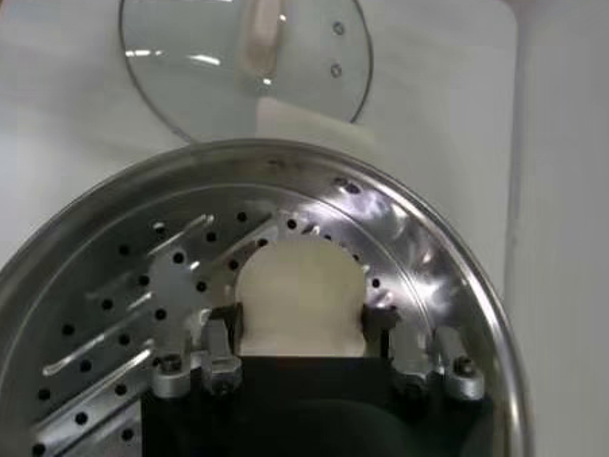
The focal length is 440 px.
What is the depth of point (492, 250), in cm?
52.4
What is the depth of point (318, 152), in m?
0.28
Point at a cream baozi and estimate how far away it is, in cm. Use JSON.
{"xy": [303, 285], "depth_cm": 22.7}
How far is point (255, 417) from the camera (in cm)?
13.1
